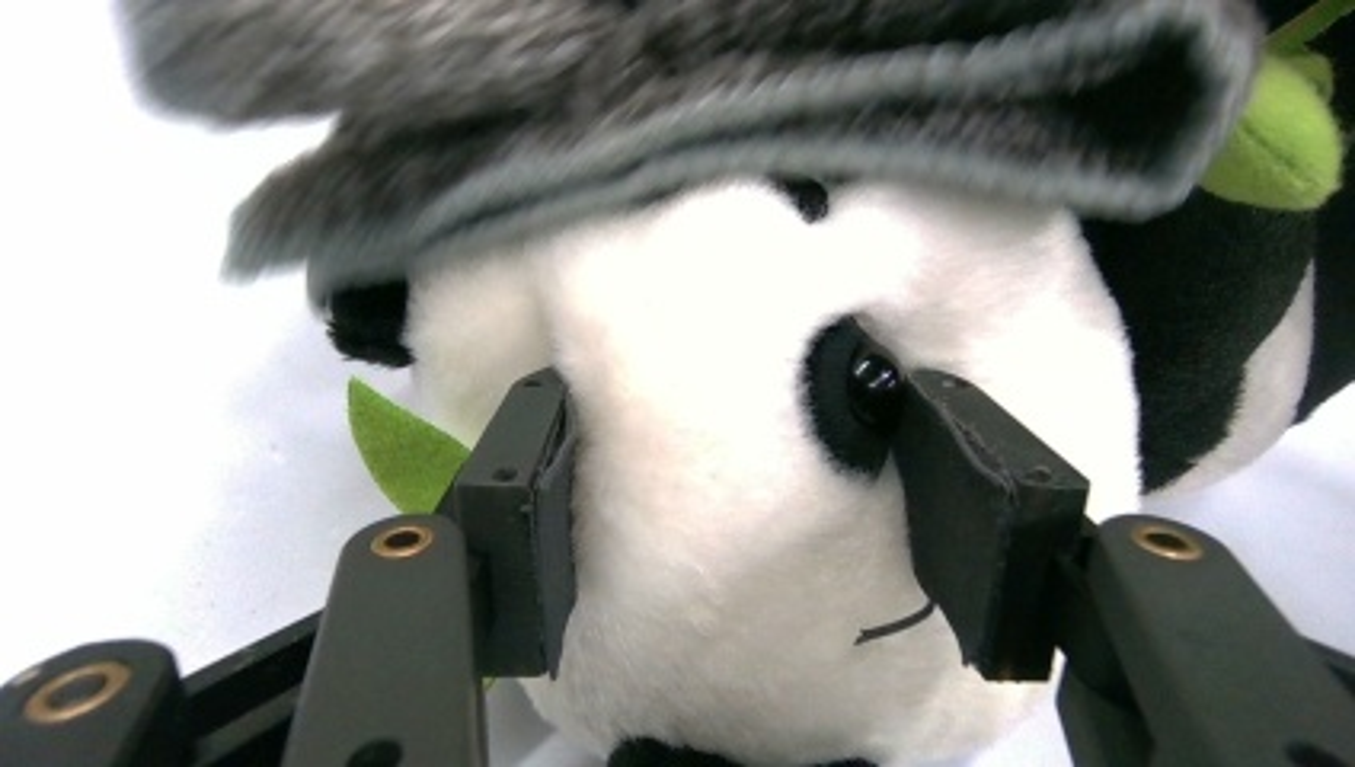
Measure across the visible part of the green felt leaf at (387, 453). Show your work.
Physical size ≈ 1.2 cm
Edges: (374, 475), (411, 415)
Size in the image = sqrt((411 - 374)^2 + (475 - 415)^2) = 70 px
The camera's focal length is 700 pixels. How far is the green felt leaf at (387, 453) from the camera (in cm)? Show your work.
Depth = focal length * physical size / size in the image = 700 * 1.2 / 70 = 12.0 cm
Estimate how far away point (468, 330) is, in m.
0.128
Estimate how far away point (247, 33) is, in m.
0.106
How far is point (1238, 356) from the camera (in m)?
0.141
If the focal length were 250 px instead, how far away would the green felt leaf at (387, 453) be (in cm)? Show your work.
Depth = focal length * physical size / size in the image = 250 * 1.2 / 70 = 4.3 cm
